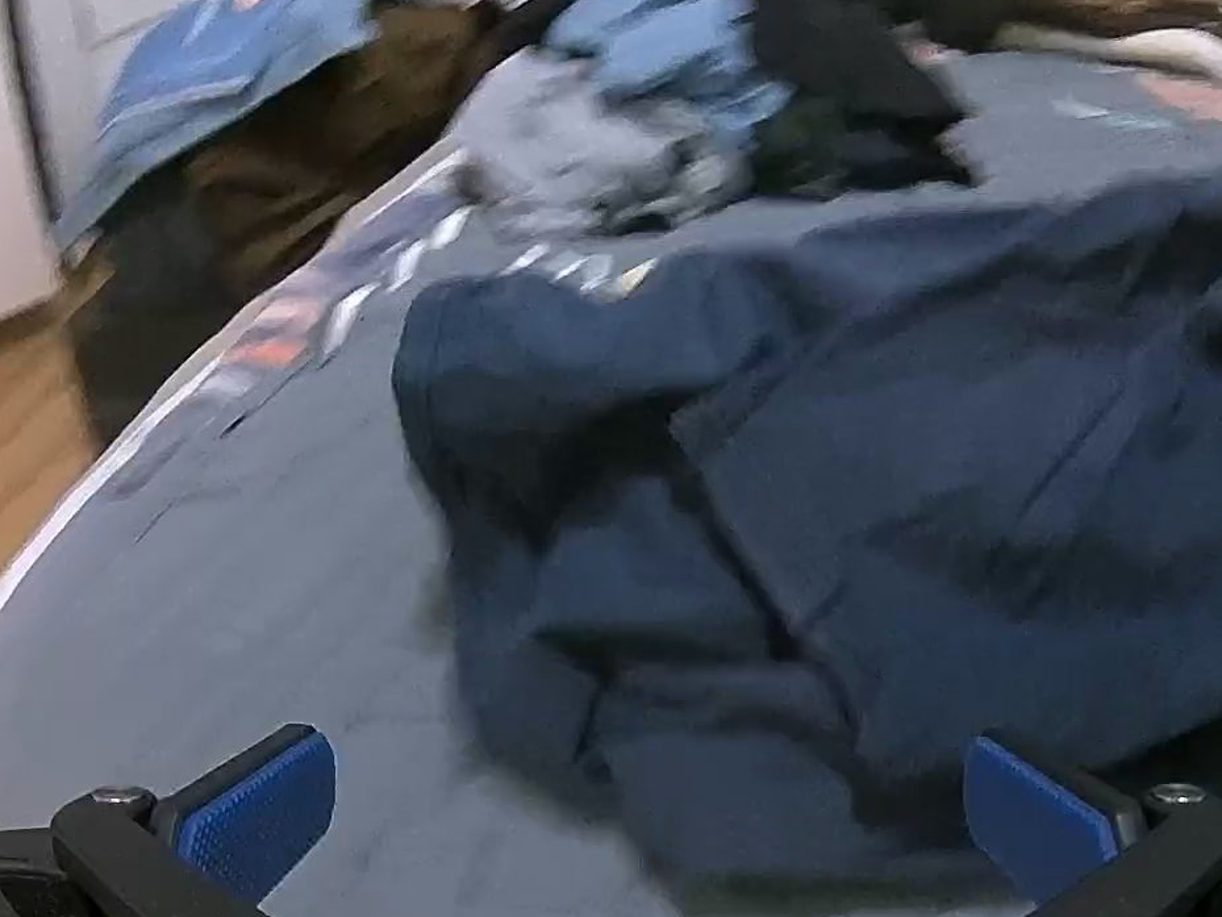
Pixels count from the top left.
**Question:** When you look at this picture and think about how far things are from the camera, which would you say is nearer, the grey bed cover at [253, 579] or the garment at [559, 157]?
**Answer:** The grey bed cover

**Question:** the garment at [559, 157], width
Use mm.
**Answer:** 219 millimeters

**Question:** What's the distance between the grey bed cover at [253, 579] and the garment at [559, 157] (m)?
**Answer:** 0.483 meters

